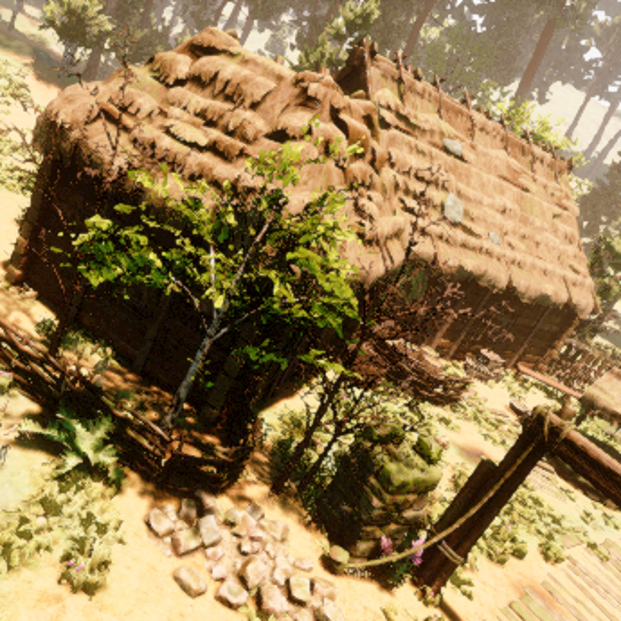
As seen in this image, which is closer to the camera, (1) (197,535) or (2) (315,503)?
(1) (197,535)

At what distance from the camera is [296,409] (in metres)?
12.8

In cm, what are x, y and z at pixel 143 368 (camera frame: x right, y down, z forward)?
(-344, 118, 1135)

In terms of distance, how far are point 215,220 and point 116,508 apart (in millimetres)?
4776

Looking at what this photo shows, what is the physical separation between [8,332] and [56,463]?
2543mm

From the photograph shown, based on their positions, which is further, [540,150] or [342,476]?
[540,150]

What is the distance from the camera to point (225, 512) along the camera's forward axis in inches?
349

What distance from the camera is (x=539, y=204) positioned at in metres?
22.8

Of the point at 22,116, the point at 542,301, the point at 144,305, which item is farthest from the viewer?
the point at 22,116

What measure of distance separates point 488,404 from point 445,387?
3.18 metres

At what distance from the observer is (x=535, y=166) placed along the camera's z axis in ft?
78.2

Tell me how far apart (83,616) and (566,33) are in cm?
9546

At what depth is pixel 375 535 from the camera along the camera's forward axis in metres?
9.23

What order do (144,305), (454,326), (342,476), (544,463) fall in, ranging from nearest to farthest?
1. (342,476)
2. (144,305)
3. (544,463)
4. (454,326)

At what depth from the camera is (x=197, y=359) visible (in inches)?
346

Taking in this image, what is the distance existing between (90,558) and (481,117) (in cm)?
1948

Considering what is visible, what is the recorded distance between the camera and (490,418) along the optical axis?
1794cm

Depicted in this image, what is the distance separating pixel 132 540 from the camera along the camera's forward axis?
7.45 metres

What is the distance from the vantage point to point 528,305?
2242 centimetres

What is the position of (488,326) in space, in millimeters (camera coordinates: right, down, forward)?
(6182, 577, 21787)

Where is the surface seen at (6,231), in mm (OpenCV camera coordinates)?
(-8217, -2131, 14474)

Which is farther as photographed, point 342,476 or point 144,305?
point 144,305

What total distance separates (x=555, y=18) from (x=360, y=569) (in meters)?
65.4
